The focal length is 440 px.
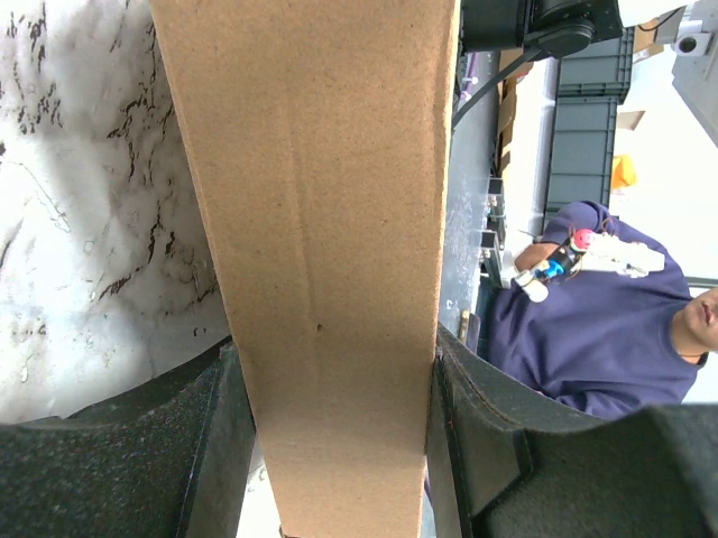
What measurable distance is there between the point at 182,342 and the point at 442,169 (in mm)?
99

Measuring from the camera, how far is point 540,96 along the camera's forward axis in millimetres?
2392

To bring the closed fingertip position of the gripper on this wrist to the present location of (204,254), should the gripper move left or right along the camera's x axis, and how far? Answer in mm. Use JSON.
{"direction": "left", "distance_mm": 44}

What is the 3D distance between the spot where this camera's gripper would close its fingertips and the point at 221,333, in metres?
0.043

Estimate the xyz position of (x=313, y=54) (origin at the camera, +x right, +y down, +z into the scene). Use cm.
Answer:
(-0.8, -3.7, 7.4)

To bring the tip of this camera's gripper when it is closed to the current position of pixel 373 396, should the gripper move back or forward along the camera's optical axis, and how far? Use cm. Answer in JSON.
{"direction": "back", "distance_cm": 3.4}

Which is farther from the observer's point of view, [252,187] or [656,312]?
[656,312]

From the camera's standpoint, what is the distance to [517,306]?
1.169 m

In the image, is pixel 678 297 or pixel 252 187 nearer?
pixel 252 187

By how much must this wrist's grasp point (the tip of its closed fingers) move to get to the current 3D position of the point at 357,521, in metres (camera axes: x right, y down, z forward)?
(0.005, 0.066, 0.000)

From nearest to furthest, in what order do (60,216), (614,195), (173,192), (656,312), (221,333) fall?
1. (60,216)
2. (173,192)
3. (221,333)
4. (656,312)
5. (614,195)

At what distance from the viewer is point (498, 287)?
3.908ft

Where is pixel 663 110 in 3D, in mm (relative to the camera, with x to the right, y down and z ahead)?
(1557, -853, 2253)

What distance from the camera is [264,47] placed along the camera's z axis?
7.4 cm

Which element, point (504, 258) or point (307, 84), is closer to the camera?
point (307, 84)

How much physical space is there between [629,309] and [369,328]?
1195 millimetres

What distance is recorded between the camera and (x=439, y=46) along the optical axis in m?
0.072

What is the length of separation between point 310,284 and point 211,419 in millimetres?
35

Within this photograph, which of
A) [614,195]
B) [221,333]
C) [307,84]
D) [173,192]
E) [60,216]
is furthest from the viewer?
[614,195]

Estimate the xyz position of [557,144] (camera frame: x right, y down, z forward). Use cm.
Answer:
(103.9, -70.1, 234.2)

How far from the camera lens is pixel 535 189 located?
7.721 ft

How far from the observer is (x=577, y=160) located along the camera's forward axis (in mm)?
2290

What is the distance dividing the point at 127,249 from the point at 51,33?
5.0 cm

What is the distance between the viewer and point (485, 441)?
0.224ft

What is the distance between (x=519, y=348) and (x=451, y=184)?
30.16 inches

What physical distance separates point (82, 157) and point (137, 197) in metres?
0.017

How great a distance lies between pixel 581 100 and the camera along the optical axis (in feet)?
7.630
